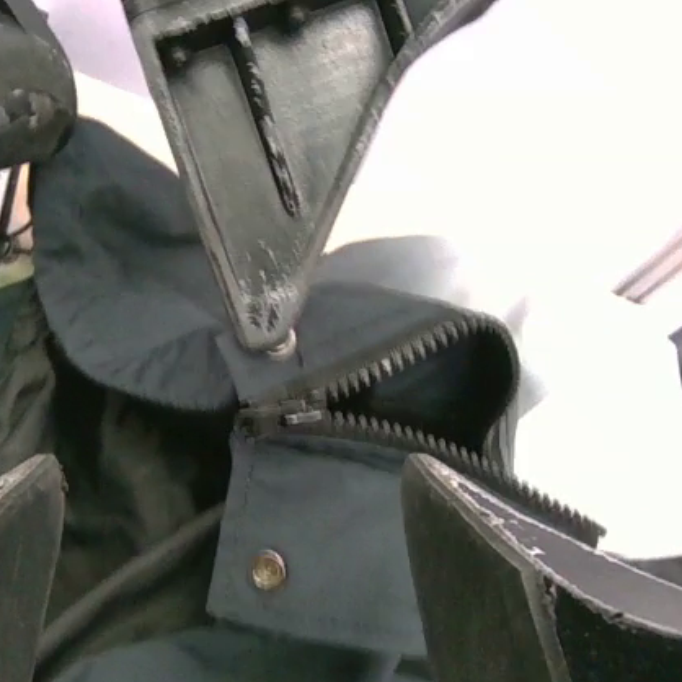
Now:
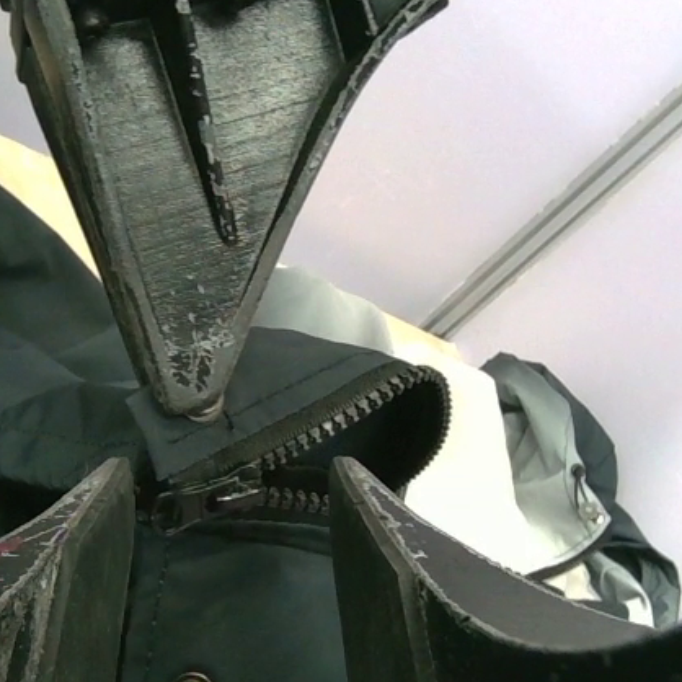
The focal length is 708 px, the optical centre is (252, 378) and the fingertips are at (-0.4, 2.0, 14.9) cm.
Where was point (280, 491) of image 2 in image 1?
[343, 415]
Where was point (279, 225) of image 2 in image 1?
[334, 199]
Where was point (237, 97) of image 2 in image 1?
[299, 96]
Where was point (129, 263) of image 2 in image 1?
[212, 233]
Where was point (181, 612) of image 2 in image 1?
[265, 505]
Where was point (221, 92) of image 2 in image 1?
[285, 94]
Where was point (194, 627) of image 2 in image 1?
[275, 517]
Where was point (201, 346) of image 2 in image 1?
[269, 296]
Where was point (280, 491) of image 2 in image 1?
[343, 415]
